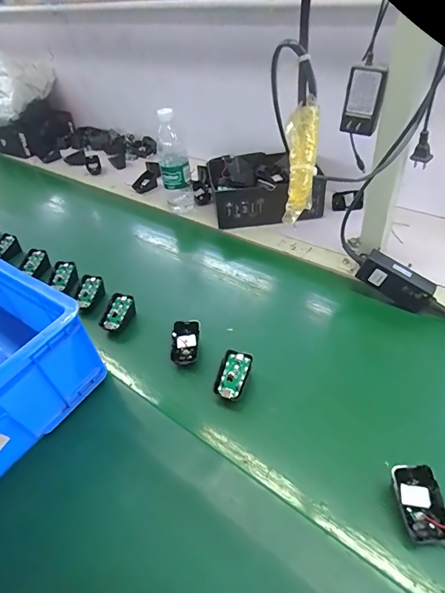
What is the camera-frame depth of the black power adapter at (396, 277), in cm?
62.9
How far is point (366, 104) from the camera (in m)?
0.52
